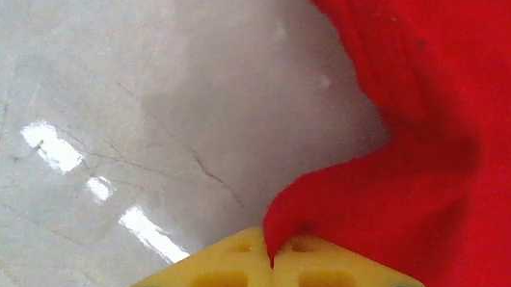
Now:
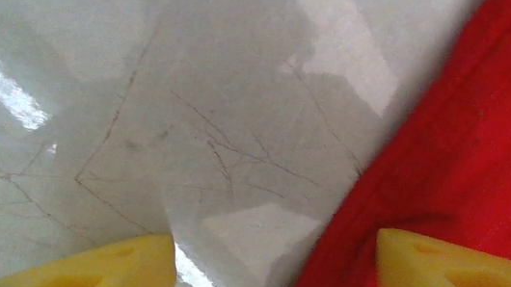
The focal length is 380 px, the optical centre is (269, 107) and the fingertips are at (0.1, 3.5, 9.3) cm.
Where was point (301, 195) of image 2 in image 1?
[156, 185]
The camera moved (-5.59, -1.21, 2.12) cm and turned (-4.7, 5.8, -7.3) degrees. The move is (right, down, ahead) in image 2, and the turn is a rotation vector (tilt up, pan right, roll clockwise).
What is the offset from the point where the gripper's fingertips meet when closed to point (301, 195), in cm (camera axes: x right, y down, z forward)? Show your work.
Match in image 1: (156, 185)
Lens distortion: small
Without the rotation = (156, 185) rotated by (4.7, -5.8, 7.3) degrees = (107, 138)
Disparity in x = 107 - 301 = -194 px
Pixels from centre = 107 - 269 = -162 px
Depth = (focal length * move right - pixels from centre * move ahead) / disparity = (380 * (-5.59) - (-162) * 2.12) / (-194) = (-2124.2 - (-343.44)) / (-194) = -1780.76 / (-194) = 9.2 cm
Right of the camera = (x - centre x) * depth / focal length = (301 - 269) * 9.2 / 380 = 0.8 cm
Down from the camera = (y - centre y) * depth / focal length = (195 - 107) * 9.2 / 380 = 2.1 cm
Offset = (right, down, depth) - fingertips = (0.8, 2.1, 9.2) - (0.1, 3.5, 9.3) = (0.7, -1.4, -0.1) cm
Would closing now pinch that exact spot? maybe
